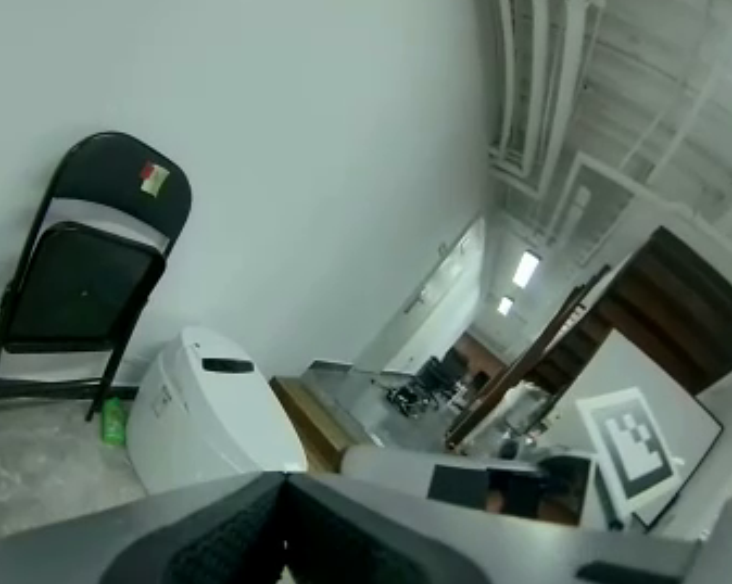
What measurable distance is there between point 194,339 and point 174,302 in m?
0.213

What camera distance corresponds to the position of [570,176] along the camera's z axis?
2285 mm

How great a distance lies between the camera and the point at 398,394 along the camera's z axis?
3.743m

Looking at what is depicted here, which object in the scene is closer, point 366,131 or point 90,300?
point 90,300

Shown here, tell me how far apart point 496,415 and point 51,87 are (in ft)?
11.564

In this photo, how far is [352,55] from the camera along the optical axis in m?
1.106

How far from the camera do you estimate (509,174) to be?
9.292 ft

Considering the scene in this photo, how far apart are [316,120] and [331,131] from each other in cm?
10.8

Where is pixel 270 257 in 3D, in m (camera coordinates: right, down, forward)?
(-0.420, -0.159, 1.417)

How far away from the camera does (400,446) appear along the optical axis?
2.616 metres

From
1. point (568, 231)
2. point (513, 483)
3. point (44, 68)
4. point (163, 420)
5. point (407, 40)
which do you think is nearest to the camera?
point (513, 483)

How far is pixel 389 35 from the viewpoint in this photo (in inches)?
46.34

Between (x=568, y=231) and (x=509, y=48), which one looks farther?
(x=568, y=231)

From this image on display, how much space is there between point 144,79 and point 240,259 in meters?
0.774

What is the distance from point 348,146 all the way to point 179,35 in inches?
33.67

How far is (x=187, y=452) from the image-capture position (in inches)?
33.34

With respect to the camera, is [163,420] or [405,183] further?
[405,183]

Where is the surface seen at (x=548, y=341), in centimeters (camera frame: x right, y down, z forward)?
(213.2, 54.9, 373.8)

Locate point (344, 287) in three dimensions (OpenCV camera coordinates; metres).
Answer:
(-0.138, -0.029, 2.148)

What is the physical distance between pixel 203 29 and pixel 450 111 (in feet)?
5.144

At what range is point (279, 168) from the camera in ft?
3.816

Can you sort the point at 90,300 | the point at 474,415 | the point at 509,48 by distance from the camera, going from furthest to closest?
1. the point at 474,415
2. the point at 509,48
3. the point at 90,300

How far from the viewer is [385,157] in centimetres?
164.8
